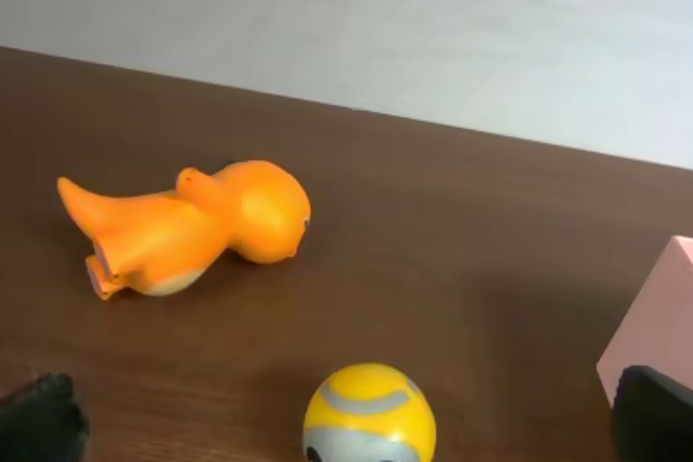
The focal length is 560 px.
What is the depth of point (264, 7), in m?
0.583
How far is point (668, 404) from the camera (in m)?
0.080
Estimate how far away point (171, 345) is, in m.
0.307
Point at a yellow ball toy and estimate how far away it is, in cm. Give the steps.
Pixel: (369, 431)
Edge pixels: (304, 434), (435, 434)
Span in pixels = 435 - 304 = 131 px
Actual span ~ 5.7 cm
Depth = focal length * actual span / span in pixels = 560 * 5.7 / 131 = 24.4 cm
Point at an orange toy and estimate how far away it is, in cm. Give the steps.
Pixel: (157, 233)
Edge pixels: (91, 238), (309, 218)
Span in pixels = sqrt((309 - 91)**2 + (238 - 218)**2) = 219 px
Actual span ~ 12.9 cm
Depth = focal length * actual span / span in pixels = 560 * 12.9 / 219 = 33.0 cm
